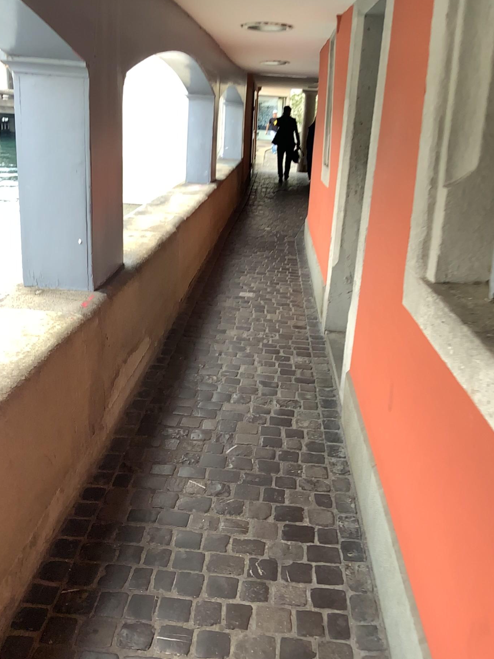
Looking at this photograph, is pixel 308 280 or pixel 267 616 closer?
pixel 267 616

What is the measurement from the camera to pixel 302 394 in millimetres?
3009

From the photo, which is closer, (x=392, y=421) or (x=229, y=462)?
(x=392, y=421)

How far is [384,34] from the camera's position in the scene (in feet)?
7.09

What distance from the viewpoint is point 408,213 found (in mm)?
1904

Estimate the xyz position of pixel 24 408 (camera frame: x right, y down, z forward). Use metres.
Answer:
(-0.63, 0.22, 1.64)

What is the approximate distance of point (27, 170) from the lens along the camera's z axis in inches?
87.4

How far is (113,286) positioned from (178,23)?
2019 mm

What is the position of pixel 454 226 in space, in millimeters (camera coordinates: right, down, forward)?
(545, -270, 1506)

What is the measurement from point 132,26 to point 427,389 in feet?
6.95

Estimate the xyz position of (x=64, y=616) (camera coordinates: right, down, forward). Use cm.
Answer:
(-52, 82, 166)

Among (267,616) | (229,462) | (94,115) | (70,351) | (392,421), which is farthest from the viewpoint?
(229,462)

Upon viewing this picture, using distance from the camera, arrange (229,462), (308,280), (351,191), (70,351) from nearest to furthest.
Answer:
(70,351) < (229,462) < (351,191) < (308,280)

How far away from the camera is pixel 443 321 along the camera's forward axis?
1400 millimetres

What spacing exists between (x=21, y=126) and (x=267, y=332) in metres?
2.07

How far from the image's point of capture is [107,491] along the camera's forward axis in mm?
2200

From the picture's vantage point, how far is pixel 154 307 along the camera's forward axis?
326 centimetres

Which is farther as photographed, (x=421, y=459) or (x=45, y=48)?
(x=45, y=48)

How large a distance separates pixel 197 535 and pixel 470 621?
1112 millimetres

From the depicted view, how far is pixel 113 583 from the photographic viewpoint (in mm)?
1776

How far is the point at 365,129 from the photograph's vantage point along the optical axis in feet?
10.6

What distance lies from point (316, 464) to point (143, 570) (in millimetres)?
880

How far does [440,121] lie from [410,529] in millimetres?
1057
